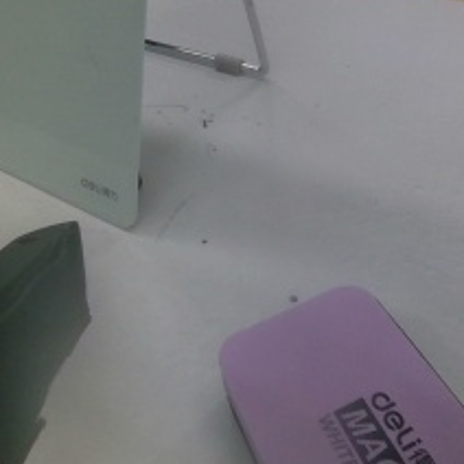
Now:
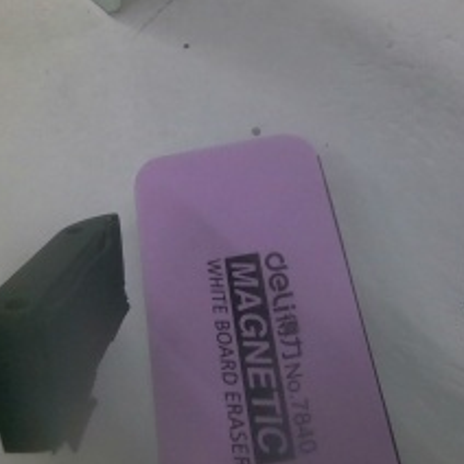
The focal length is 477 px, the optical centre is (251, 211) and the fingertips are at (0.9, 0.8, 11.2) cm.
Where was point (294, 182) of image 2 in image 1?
[365, 325]
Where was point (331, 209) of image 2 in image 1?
[406, 337]
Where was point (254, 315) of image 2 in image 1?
[386, 461]
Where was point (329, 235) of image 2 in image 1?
[417, 363]
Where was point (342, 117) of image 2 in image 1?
[363, 268]
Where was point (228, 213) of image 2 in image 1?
[319, 368]
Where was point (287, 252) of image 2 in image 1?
[388, 390]
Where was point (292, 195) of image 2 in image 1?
[369, 337]
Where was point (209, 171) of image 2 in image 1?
[285, 335]
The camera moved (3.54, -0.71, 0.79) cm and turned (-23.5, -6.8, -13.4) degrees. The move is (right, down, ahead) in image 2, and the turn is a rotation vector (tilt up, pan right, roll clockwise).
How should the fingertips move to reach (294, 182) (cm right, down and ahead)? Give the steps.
Same point in image 1: (365, 325)
Lens distortion: small
With the camera's turn undone = (365, 325) rotated by (23.5, 6.8, 13.4) degrees = (416, 159)
Parallax in x = 416 - 294 = 122 px
Pixels from centre = 416 - 251 = 165 px
Depth = (focal length * move right - pixels from centre * move ahead) / parallax = (477 * 3.54 - 165 * 0.79) / 122 = (1688.58 - 130.35) / 122 = 1558.23 / 122 = 12.8 cm
Right of the camera = (x - centre x) * depth / focal length = (294 - 251) * 12.8 / 477 = 1.2 cm
Down from the camera = (y - centre y) * depth / focal length = (182 - 211) * 12.8 / 477 = -0.8 cm
From the fingertips = (right, down, depth) - fingertips = (1.2, -0.8, 12.8) - (0.9, 0.8, 11.2) = (0.3, -1.6, 1.6) cm
Is that point where the fingertips would close? no
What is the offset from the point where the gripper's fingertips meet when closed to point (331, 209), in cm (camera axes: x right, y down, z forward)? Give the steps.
Same point in image 1: (406, 337)
Lens distortion: small
With the camera's turn undone = (406, 337) rotated by (23.5, 6.8, 13.4) degrees = (453, 180)
Parallax in x = 453 - 331 = 122 px
Pixels from centre = 453 - 251 = 202 px
Depth = (focal length * move right - pixels from centre * move ahead) / parallax = (477 * 3.54 - 202 * 0.79) / 122 = (1688.58 - 159.58) / 122 = 1529 / 122 = 12.5 cm
Right of the camera = (x - centre x) * depth / focal length = (331 - 251) * 12.5 / 477 = 2.1 cm
Down from the camera = (y - centre y) * depth / focal length = (209 - 211) * 12.5 / 477 = -0.1 cm
From the fingertips = (right, down, depth) - fingertips = (2.1, -0.1, 12.5) - (0.9, 0.8, 11.2) = (1.2, -0.9, 1.3) cm
Is that point where the fingertips would close? maybe
